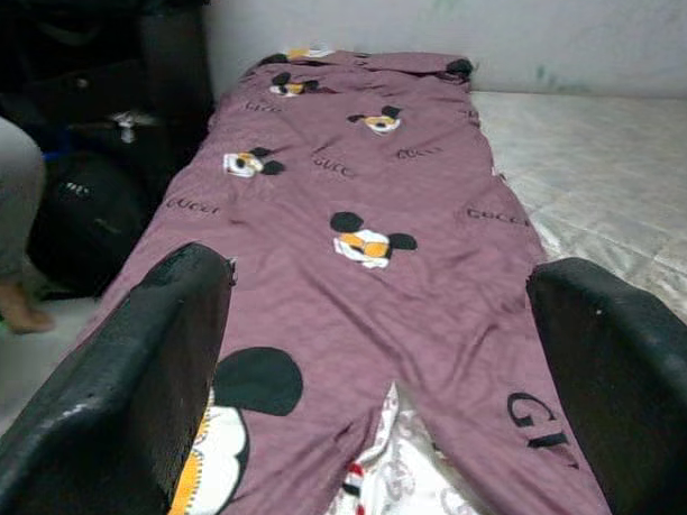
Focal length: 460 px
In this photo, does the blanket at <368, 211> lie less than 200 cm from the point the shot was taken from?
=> Yes.
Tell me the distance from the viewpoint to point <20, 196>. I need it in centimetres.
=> Approximately 86.7 cm.
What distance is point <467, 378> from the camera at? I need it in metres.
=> 0.510 m from the camera.
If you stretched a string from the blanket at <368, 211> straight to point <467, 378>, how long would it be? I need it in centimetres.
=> The distance is about 35.9 cm.
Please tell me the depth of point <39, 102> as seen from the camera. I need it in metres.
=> That's 1.074 m.
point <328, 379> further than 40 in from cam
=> No.
